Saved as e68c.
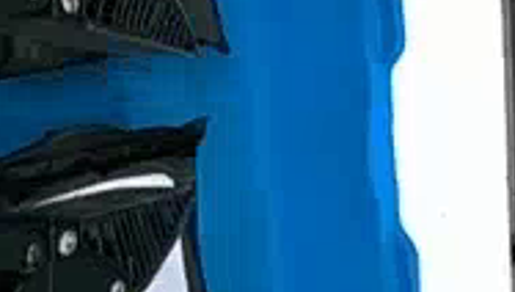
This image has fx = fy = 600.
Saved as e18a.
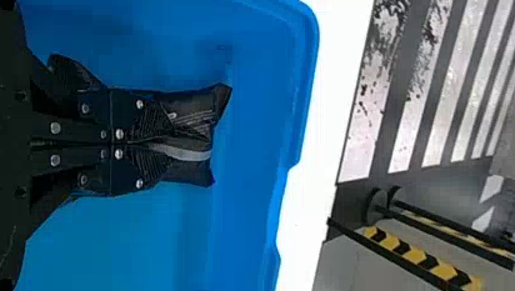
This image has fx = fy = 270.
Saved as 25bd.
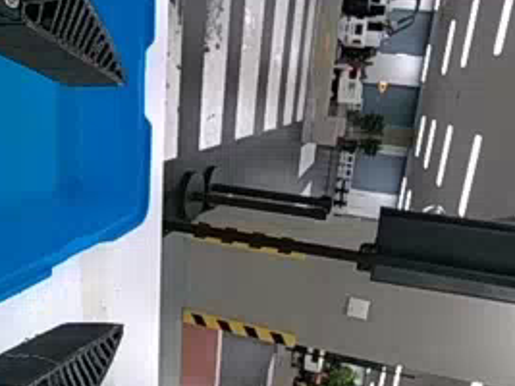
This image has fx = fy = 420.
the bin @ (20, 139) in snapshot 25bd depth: 40.9 cm
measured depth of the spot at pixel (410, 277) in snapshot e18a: 202.4 cm
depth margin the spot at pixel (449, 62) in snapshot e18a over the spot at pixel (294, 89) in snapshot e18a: 234.4 cm
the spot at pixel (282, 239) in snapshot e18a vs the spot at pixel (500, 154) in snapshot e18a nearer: The spot at pixel (282, 239) in snapshot e18a
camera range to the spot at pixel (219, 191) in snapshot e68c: 29.7 cm
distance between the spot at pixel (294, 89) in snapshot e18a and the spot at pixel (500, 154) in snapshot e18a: 671.3 cm
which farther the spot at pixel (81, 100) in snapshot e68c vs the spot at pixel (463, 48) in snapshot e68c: The spot at pixel (463, 48) in snapshot e68c
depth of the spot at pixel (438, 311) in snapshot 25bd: 241.8 cm
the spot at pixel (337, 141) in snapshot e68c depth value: 26.9 cm
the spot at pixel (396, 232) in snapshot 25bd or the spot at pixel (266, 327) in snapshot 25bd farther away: The spot at pixel (266, 327) in snapshot 25bd
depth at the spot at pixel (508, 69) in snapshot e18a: 395.9 cm
